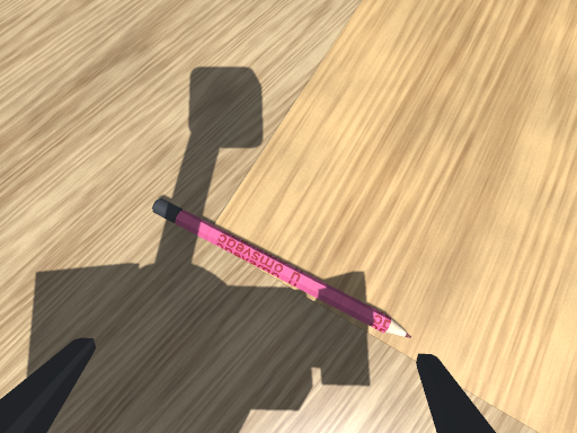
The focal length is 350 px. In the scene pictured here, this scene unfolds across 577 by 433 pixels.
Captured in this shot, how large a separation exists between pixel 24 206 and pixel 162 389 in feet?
0.350

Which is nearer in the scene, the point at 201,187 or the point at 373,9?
the point at 201,187

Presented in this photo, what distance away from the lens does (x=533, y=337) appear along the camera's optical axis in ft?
0.508

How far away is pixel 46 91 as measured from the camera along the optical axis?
184 millimetres

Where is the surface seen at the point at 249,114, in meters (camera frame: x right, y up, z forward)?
(-0.020, 0.053, 0.184)

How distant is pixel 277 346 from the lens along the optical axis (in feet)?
0.500

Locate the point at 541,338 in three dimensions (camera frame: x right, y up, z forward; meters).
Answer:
(0.110, -0.053, 0.155)

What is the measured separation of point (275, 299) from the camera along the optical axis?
6.22 inches

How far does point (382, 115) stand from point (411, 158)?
1.08 inches

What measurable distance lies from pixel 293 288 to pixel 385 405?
2.41 inches

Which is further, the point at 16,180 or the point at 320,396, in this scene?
the point at 16,180

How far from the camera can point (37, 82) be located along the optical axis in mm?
186

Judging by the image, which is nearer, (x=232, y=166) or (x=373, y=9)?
(x=232, y=166)

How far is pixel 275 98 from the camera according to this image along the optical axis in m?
0.187

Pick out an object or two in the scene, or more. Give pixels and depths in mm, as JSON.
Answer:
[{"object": "pencil", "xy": [278, 268], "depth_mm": 153}]

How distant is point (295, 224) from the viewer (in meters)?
0.166

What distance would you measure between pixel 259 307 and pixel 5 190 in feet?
0.438

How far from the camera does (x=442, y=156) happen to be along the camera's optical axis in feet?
0.585
